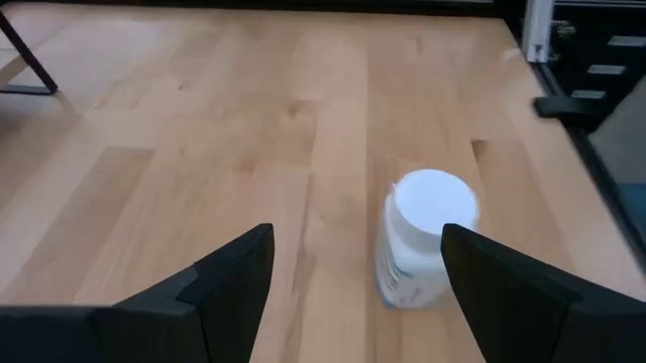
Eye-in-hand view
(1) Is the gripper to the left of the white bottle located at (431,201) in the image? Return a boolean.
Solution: true
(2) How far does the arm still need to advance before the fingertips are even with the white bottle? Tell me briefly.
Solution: 0.045 meters or so.
